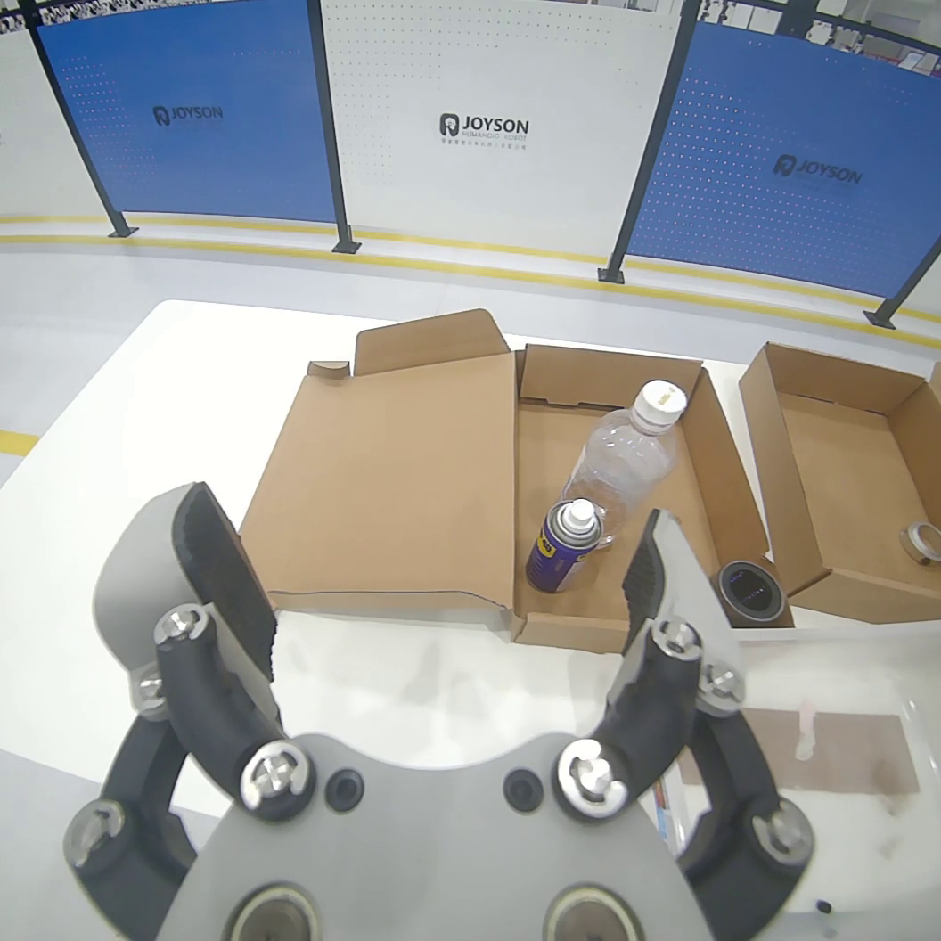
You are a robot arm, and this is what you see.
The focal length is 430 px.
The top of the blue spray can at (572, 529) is one hundred sixteen millimetres above the work surface.
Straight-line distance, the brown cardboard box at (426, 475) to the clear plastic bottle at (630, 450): one hundred eighty-six millimetres.
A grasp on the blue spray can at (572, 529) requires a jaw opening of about thirty-nine millimetres.
